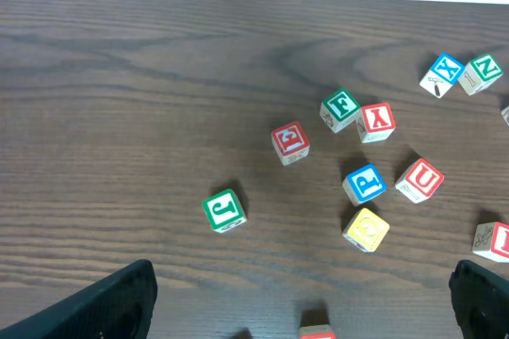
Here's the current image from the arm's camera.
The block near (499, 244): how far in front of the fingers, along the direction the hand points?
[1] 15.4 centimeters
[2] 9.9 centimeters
[1] 15.4 centimeters
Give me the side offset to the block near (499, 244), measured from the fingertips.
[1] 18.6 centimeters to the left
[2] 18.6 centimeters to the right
[2] 18.6 centimeters to the right
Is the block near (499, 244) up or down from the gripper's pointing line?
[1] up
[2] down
[2] down
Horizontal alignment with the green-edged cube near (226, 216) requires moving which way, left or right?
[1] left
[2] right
[1] left
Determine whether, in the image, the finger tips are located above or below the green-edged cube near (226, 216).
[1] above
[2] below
[2] below
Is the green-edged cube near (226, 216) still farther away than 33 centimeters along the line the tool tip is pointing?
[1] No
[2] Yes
[1] No
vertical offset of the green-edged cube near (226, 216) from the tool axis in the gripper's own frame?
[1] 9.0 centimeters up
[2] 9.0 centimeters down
[2] 9.0 centimeters down
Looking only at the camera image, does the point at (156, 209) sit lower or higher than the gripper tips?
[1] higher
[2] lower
[1] higher
